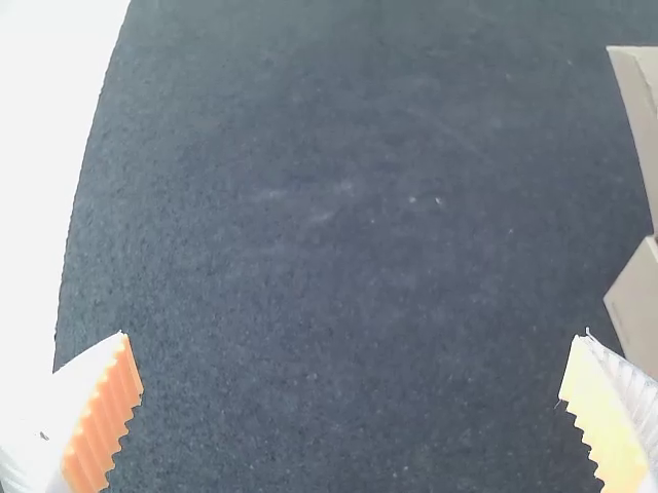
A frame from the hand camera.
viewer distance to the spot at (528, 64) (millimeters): 518
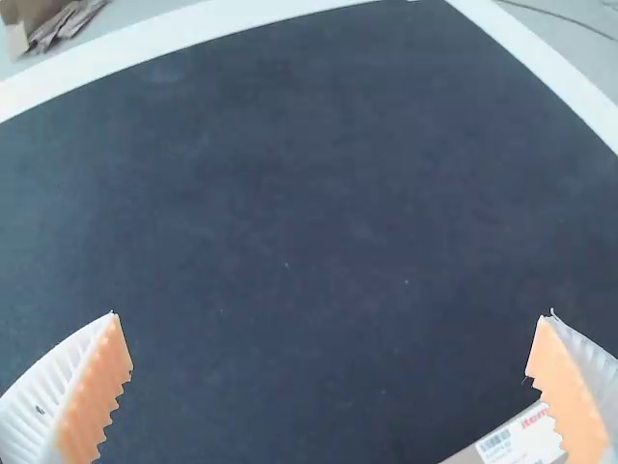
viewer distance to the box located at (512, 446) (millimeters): 336
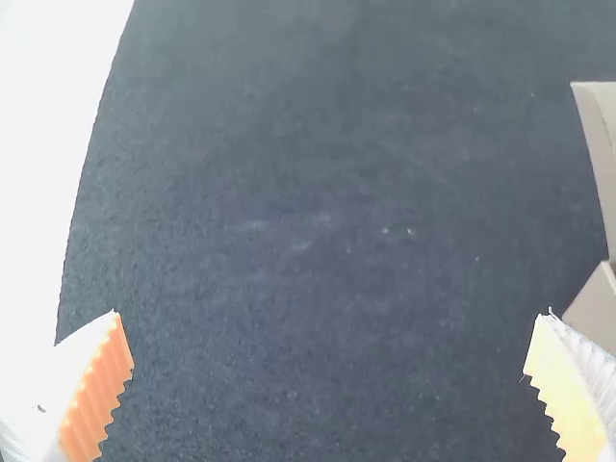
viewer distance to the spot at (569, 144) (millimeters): 493
